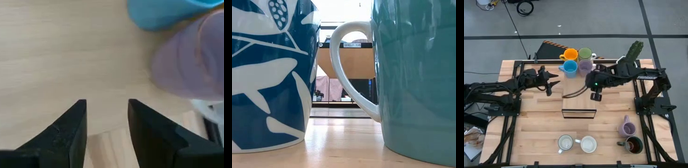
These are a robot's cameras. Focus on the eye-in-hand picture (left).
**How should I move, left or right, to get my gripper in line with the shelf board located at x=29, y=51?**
left

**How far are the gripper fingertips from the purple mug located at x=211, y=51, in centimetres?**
18.5

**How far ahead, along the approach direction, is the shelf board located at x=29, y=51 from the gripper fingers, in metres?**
0.138

